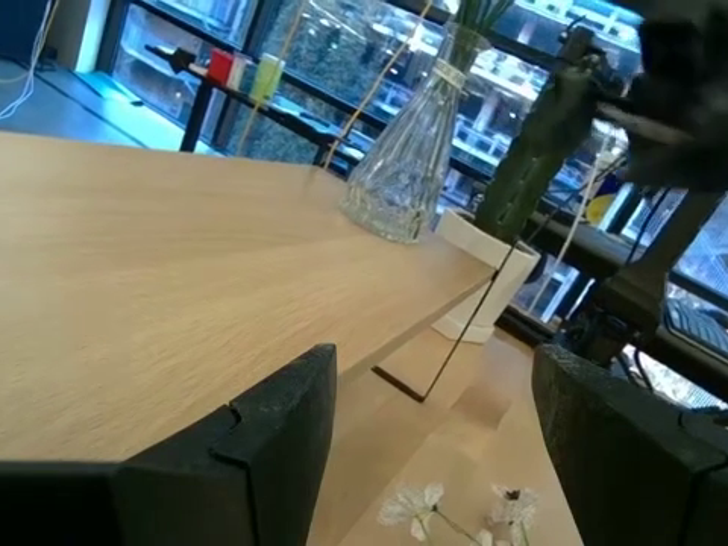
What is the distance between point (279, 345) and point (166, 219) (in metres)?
0.09

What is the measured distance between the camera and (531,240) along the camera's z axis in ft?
3.49

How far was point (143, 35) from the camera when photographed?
3.47m

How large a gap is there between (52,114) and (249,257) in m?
3.30

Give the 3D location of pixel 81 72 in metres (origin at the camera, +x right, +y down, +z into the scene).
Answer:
(-2.000, -1.421, 3.514)

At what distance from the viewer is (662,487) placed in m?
0.06

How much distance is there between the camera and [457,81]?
332mm

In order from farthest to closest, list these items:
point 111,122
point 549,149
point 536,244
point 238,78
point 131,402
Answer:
point 111,122 → point 238,78 → point 536,244 → point 549,149 → point 131,402

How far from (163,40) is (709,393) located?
12.238 feet

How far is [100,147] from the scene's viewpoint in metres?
0.26

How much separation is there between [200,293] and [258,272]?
0.04 m

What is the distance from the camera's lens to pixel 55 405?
0.387 feet

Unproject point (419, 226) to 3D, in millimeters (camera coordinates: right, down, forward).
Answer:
(41, -34, 362)

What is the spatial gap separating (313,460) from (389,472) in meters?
0.30

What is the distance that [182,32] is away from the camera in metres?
3.37

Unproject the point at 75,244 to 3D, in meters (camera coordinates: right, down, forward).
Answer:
(-0.103, -0.010, 0.178)

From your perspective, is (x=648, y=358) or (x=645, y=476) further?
(x=648, y=358)

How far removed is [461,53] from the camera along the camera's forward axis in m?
0.33

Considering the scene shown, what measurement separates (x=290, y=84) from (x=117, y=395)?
340.5 centimetres

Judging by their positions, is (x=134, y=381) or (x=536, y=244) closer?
(x=134, y=381)

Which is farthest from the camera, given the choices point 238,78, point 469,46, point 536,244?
point 238,78

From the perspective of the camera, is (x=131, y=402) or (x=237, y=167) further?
(x=237, y=167)

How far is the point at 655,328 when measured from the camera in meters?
0.68
